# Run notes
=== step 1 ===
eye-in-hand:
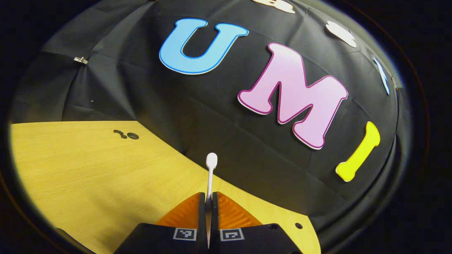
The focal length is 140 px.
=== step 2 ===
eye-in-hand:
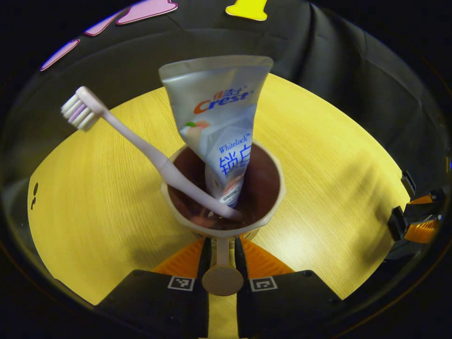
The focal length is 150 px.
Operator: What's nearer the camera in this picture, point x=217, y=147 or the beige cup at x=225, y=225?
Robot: Point x=217, y=147
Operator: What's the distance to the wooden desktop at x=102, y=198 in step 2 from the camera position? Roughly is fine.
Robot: 184 mm
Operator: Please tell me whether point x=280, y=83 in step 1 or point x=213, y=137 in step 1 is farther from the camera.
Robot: Point x=213, y=137 in step 1
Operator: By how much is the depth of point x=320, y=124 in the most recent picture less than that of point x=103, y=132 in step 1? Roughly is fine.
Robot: 46 mm
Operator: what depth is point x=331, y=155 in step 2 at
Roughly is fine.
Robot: 232 mm
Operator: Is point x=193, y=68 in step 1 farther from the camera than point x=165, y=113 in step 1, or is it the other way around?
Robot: Point x=165, y=113 in step 1
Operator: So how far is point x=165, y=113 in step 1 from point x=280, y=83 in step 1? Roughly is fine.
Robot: 444 mm
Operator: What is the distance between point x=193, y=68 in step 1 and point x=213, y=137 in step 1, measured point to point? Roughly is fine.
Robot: 288 mm
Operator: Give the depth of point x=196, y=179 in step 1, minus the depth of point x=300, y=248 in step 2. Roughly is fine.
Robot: 263 mm
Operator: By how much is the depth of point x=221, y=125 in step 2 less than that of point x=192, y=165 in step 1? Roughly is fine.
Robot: 417 mm
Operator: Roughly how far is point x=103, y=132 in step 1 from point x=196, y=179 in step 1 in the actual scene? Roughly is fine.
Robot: 392 mm
